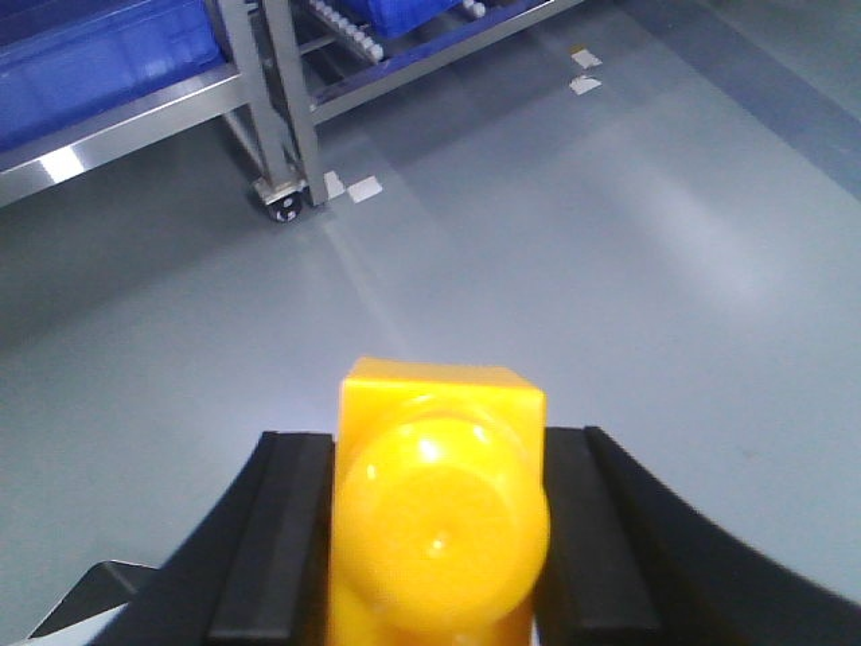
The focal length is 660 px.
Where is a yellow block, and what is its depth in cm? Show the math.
Position in the image: (440, 528)
Edge pixels: (332, 501), (546, 510)
Span in pixels = sqrt((546 - 332)^2 + (510 - 501)^2) = 214 px
Real span ≈ 3.0 cm
Depth = focal length * real span / span in pixels = 660 * 3.0 / 214 = 9.3 cm
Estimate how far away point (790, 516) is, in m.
1.08
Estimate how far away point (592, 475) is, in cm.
10.7
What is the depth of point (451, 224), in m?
1.39
